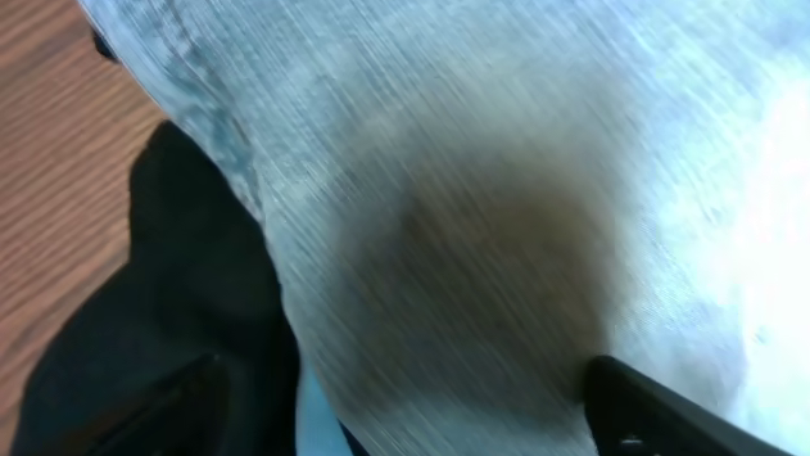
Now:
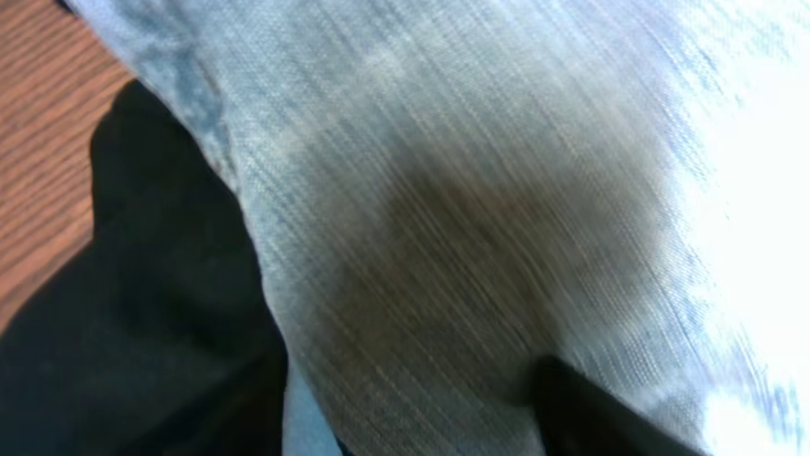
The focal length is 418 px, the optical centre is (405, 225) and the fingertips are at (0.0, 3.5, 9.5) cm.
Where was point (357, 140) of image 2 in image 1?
[360, 187]
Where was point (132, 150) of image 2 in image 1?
[167, 180]
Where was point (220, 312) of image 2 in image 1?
[240, 320]
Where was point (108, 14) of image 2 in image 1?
[156, 77]
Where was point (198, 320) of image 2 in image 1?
[222, 327]
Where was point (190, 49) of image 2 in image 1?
[227, 111]
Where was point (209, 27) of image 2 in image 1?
[244, 98]
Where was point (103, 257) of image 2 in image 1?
[142, 273]
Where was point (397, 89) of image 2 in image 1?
[391, 146]
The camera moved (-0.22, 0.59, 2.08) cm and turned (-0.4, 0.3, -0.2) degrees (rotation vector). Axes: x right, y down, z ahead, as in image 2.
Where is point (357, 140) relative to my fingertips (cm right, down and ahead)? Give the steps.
In image 1: (360, 187)
Lens distortion: small
Corrected for the turn = (360, 187) rotated by (0.4, -0.3, 0.2) degrees = (358, 184)
Disparity in y = 184 - 140 = 44 px
Pixels from centre = 184 - 225 = -41 px
Depth = (focal length × move down - pixels from centre × move ahead) / disparity = (418 × 0.59 - (-41) × 2.08) / 44 = (246.62 - (-85.28)) / 44 = 331.9 / 44 = 7.5 cm
Right of the camera = (x - centre x) × depth / focal length = (357 - 405) × 7.5 / 418 = -0.9 cm
Down from the camera = (y - centre y) × depth / focal length = (140 - 225) × 7.5 / 418 = -1.5 cm
Offset = (right, down, depth) - fingertips = (-0.9, -1.5, 7.5) - (0.0, 3.5, 9.5) = (-0.9, -5.0, -2.0) cm
Between the fingers? no
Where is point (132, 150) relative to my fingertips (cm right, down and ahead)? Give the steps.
In image 1: (167, 180)
Lens distortion: small
Corrected for the turn = (167, 180) rotated by (0.4, -0.3, 0.2) degrees = (164, 176)
Disparity in x = 164 - 132 = 32 px
Pixels from centre = 164 - 405 = -241 px
Depth = (focal length × move right - pixels from centre × move ahead) / disparity = (418 × (-0.22) - (-241) × 2.08) / 32 = (-91.96 - (-501.28)) / 32 = 409.32 / 32 = 12.8 cm
Right of the camera = (x - centre x) × depth / focal length = (132 - 405) × 12.8 / 418 = -8.4 cm
Down from the camera = (y - centre y) × depth / focal length = (150 - 225) × 12.8 / 418 = -2.3 cm
Offset = (right, down, depth) - fingertips = (-8.4, -2.3, 12.8) - (0.0, 3.5, 9.5) = (-8.4, -5.8, 3.3) cm
Between the fingers? no
